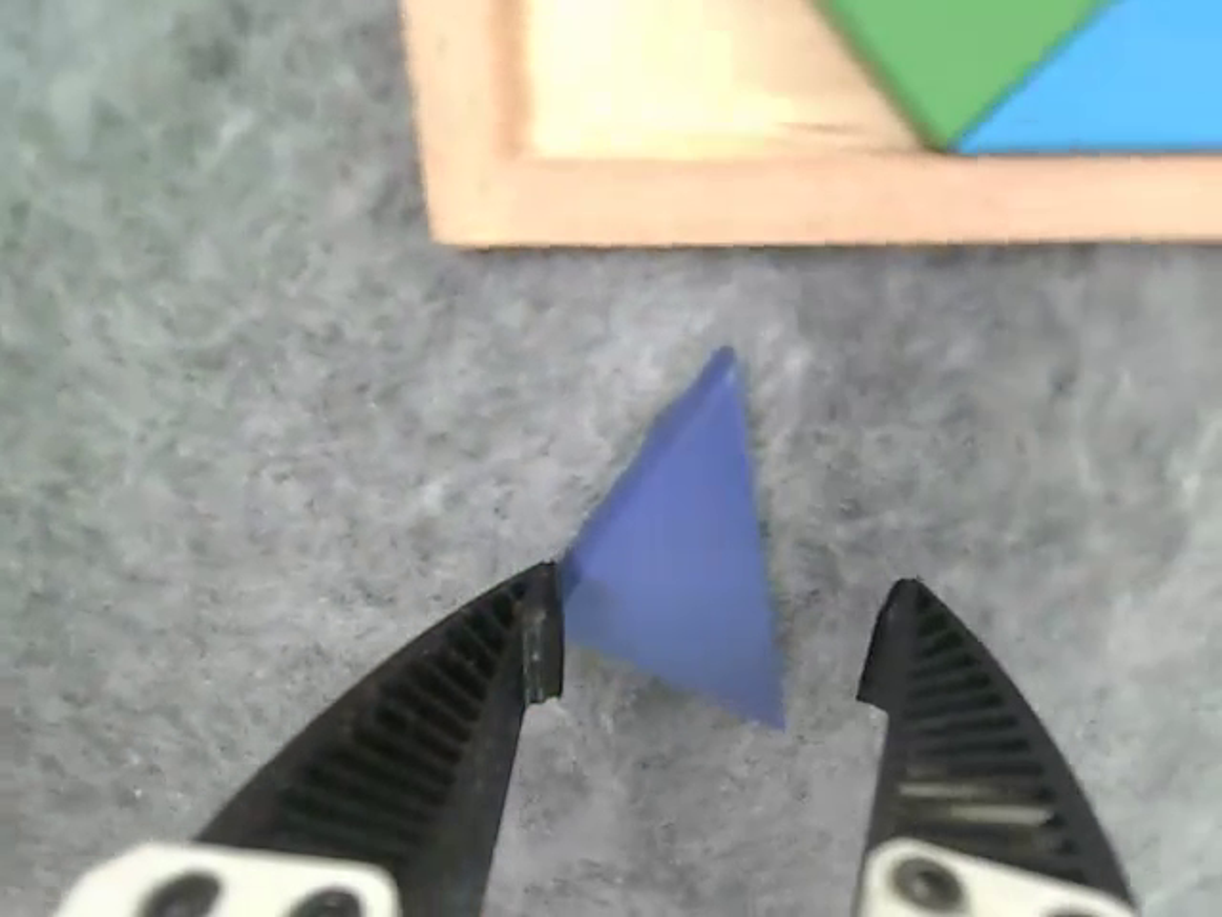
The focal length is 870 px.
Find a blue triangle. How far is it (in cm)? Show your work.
Pixel: (663, 574)
Endpoints: (562, 563), (759, 536)
Size in pixels = √((759 − 562)² + (563 − 536)²) = 199 px
True size ≈ 2.9 cm
Distance = focal length × true size / size in pixels = 870 × 2.9 / 199 = 12.7 cm
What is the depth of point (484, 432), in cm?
12.5
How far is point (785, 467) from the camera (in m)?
0.13
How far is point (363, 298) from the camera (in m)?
0.12
